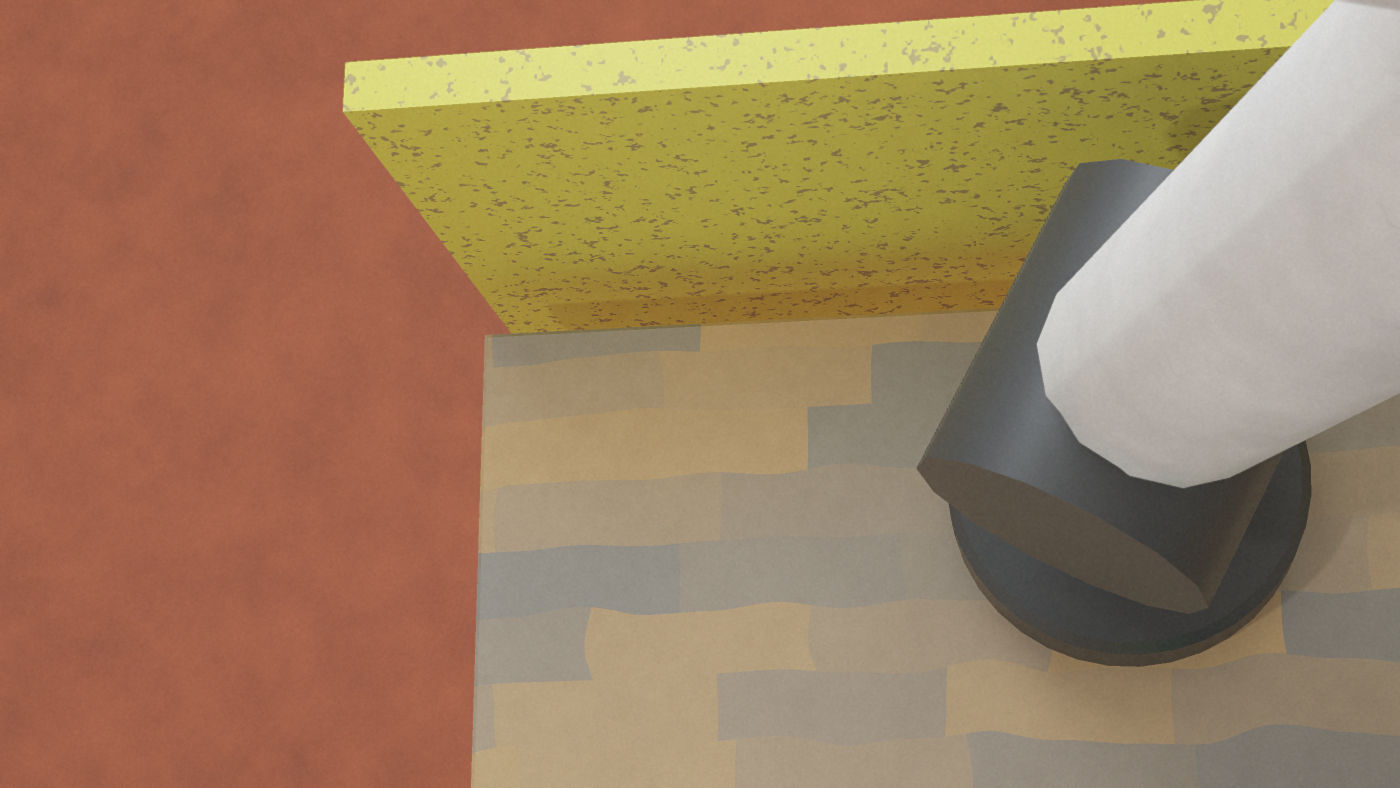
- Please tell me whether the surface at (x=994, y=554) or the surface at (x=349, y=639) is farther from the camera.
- The surface at (x=349, y=639) is farther.
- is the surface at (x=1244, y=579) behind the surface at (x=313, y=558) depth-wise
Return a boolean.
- false
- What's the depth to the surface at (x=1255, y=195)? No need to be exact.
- The depth is 49 cm.
